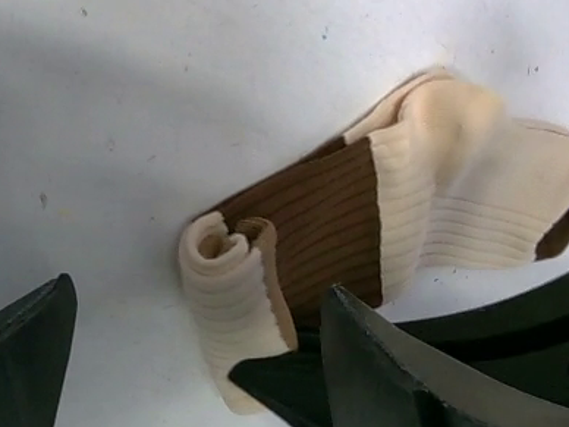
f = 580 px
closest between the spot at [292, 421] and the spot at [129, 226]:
The spot at [129, 226]
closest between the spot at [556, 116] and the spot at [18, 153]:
The spot at [18, 153]
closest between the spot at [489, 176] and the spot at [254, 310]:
The spot at [254, 310]
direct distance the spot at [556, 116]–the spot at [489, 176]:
7 cm
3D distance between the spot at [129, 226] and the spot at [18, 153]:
4 cm
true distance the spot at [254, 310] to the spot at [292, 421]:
5 cm
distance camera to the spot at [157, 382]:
21 cm
